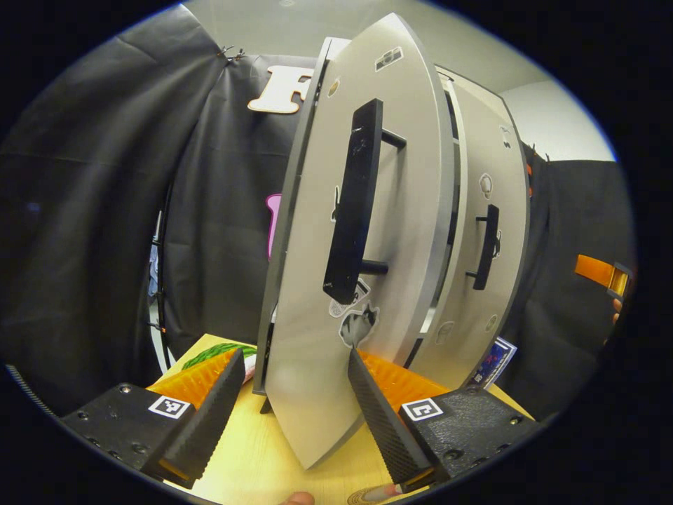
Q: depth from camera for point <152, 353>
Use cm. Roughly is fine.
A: ~51 cm
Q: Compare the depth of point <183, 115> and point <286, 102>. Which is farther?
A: point <286, 102>
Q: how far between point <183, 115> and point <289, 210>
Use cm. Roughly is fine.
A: ~54 cm
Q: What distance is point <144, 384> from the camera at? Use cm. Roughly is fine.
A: ~42 cm
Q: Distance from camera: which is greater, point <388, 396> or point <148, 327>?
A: point <148, 327>
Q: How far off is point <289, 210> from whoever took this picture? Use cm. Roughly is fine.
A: ~31 cm
